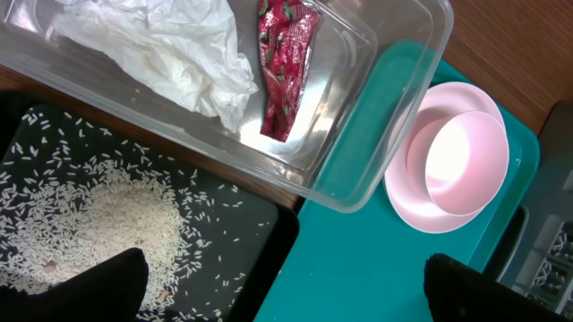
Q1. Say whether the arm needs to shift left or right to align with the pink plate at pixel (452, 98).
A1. The pink plate at pixel (452, 98)? right.

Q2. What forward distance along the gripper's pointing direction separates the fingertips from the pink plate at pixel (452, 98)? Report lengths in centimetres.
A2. Something like 27.7 cm.

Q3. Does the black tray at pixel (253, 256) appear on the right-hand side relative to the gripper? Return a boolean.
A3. false

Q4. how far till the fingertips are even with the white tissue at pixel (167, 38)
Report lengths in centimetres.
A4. About 18.2 cm, forward only.

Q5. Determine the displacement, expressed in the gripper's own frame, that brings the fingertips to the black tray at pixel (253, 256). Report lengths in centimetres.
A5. Measured from the fingertips in the end effector's frame, the black tray at pixel (253, 256) lies 3.8 cm to the left, 16.4 cm down and 17.3 cm forward.

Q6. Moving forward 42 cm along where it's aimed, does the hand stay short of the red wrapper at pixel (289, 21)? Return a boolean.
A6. false

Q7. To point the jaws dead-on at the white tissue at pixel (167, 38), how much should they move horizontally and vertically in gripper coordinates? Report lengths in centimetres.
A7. Move the gripper 9.7 cm to the left and 5.9 cm up.

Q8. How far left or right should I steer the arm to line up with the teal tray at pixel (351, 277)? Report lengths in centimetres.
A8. It comes to 8.0 cm to the right.

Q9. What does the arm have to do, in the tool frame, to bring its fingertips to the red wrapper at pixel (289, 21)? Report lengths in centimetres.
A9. In the end effector's own frame, reaching the red wrapper at pixel (289, 21) takes a move of 0.1 cm to the right, 7.1 cm up and 21.3 cm forward.

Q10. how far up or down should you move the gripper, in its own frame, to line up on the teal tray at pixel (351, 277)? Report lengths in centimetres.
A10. In gripper coordinates, the vertical correction needed to align with the teal tray at pixel (351, 277) is 22.0 cm down.

